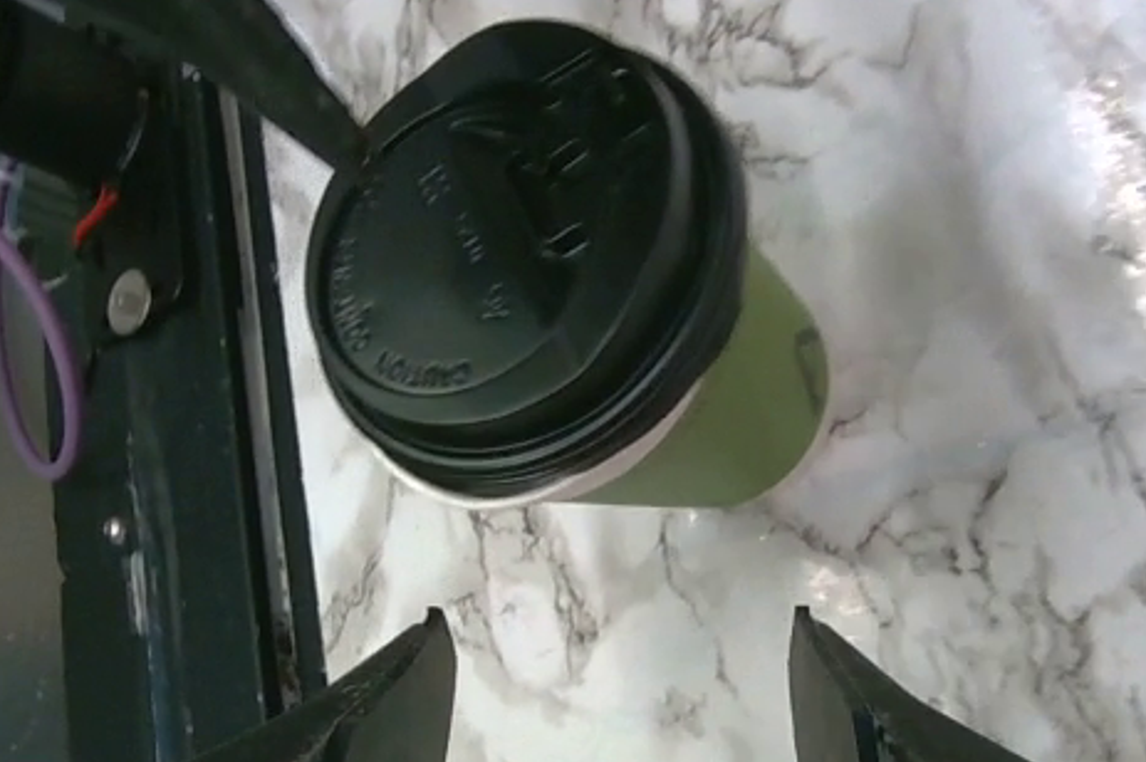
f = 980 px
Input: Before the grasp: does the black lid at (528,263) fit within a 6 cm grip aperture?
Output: Nope.
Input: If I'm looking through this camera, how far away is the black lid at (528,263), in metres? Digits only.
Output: 0.169
